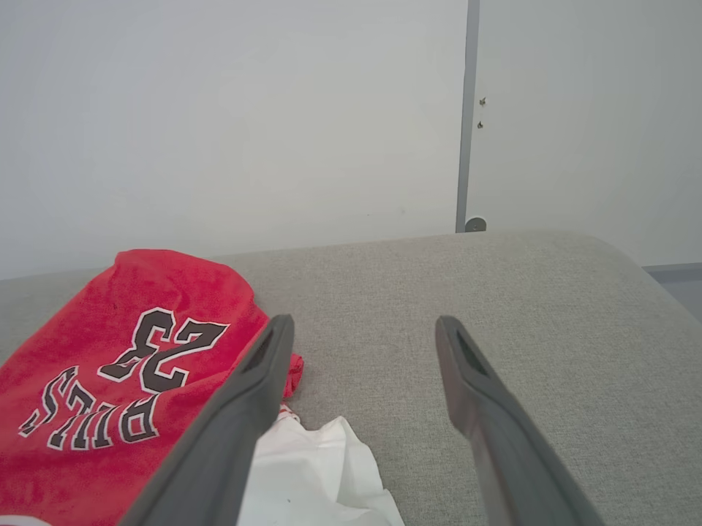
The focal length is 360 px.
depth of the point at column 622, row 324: 33.3 cm.
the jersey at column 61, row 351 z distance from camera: 33.4 cm.
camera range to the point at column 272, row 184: 63.6 cm.
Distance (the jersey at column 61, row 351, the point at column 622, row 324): 52.5 cm.
